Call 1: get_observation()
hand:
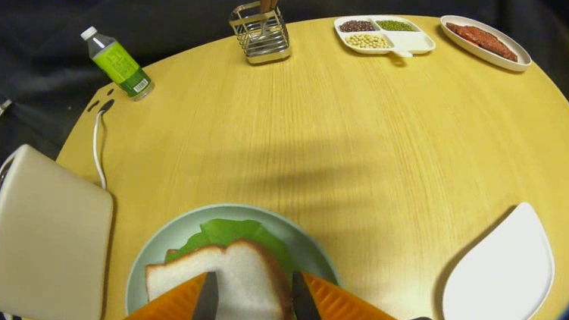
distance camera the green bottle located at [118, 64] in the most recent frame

0.366 meters

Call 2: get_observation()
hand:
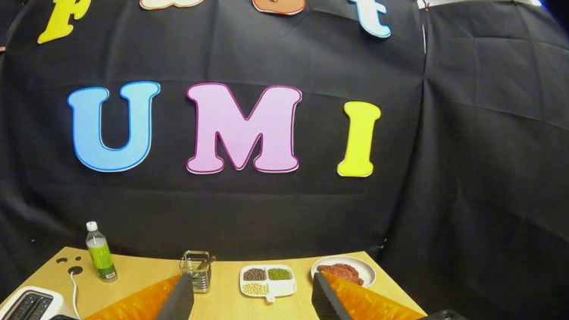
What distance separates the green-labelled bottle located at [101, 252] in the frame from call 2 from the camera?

0.495 meters

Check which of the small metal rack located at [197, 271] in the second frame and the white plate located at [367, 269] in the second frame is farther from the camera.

The white plate

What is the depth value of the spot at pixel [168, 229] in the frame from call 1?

0.194 meters

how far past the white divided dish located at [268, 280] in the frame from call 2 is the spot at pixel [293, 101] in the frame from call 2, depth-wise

0.163 meters

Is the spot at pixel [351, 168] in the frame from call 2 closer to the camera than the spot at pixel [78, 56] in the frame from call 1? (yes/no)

No

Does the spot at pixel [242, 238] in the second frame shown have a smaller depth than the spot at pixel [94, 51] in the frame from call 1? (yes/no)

No

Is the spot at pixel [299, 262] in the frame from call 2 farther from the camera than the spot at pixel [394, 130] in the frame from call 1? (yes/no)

Yes

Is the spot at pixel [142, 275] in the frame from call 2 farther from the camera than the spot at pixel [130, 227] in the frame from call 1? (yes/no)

Yes

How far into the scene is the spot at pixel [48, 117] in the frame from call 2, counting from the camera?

0.562 meters

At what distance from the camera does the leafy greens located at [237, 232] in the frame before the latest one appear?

0.191 meters

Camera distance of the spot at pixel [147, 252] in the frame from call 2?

0.725 meters

